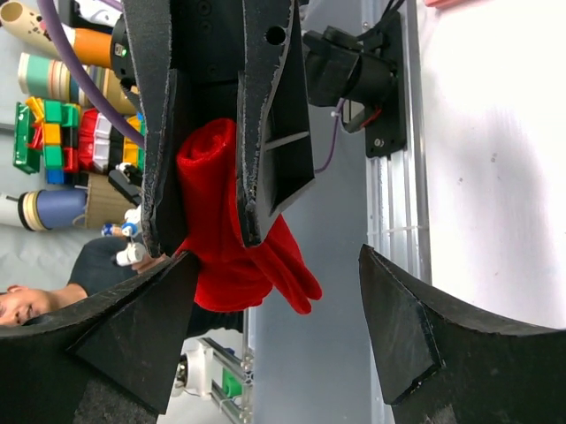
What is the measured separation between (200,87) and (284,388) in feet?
2.181

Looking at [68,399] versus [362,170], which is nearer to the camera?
[68,399]

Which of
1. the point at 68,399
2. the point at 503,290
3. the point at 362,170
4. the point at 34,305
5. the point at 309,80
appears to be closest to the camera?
the point at 68,399

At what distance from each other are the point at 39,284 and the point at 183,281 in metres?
2.549

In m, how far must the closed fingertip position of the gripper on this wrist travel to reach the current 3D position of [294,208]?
0.561

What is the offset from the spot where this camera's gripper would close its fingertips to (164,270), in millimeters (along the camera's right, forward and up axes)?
(-36, -35, -1)

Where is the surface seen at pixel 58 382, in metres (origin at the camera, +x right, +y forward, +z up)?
(-0.041, 0.061, -0.031)

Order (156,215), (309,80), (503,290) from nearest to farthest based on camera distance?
(156,215), (503,290), (309,80)

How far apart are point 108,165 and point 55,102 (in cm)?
45.3

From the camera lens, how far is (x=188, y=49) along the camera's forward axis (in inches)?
6.03

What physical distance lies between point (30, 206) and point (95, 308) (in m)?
2.417

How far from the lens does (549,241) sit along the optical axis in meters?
0.294

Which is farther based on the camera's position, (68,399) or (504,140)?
(504,140)

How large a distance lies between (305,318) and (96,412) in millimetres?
582

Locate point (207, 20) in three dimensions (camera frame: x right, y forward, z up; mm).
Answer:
(-36, 150, 83)

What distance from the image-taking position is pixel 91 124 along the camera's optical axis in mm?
2028

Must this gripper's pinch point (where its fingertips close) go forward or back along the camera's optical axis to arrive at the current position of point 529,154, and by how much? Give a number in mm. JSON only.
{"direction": "forward", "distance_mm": 165}

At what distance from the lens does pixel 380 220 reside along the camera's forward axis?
47.6cm

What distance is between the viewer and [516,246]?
0.317 meters

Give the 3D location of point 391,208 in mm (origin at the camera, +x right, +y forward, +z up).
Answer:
(134, 460, 3)

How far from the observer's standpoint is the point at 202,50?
0.153m

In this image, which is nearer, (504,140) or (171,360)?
(171,360)

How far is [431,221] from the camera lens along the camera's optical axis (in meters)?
0.406

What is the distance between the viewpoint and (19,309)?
3.061 ft

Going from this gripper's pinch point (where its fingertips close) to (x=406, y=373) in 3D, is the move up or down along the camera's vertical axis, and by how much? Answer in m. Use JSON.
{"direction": "down", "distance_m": 0.023}

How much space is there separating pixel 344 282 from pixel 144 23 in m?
0.466

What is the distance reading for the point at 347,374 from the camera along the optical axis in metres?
0.515
